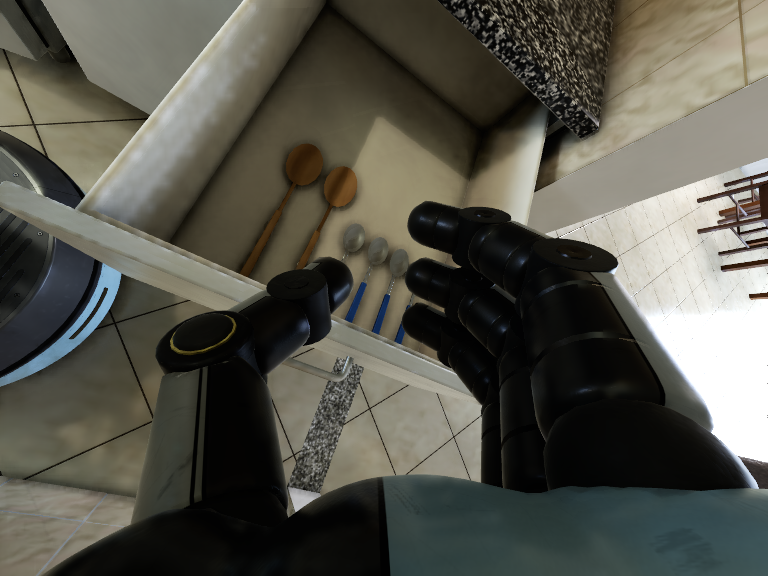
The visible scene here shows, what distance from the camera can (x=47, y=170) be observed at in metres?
0.65

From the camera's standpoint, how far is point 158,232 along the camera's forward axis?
359mm

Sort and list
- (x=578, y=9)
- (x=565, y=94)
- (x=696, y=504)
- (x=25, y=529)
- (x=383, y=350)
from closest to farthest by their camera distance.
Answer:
(x=696, y=504), (x=383, y=350), (x=565, y=94), (x=578, y=9), (x=25, y=529)

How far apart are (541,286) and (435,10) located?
2.232 feet

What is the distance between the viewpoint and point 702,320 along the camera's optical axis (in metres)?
2.57

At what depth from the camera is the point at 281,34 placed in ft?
1.42

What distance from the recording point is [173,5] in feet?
1.78

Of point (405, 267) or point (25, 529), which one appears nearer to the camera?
point (405, 267)

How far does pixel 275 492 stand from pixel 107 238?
0.23 metres

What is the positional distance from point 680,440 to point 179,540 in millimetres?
67

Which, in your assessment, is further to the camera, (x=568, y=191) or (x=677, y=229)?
(x=677, y=229)

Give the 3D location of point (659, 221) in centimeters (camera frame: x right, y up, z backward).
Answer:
(235.0, 56.7, -250.0)

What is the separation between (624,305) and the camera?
0.07m

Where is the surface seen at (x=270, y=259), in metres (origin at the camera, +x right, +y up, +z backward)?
(-0.178, 0.045, -0.460)

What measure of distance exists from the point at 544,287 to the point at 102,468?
1.19m

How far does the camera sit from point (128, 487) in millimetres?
814

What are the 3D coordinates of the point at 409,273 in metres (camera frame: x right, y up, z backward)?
(0.013, 0.008, -0.152)

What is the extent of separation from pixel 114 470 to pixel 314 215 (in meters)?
0.94

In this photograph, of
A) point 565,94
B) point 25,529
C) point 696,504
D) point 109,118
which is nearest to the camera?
point 696,504

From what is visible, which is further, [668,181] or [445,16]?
[445,16]

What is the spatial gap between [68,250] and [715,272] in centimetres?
450.7

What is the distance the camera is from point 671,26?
17.17 inches

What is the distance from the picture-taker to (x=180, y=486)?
0.06 metres
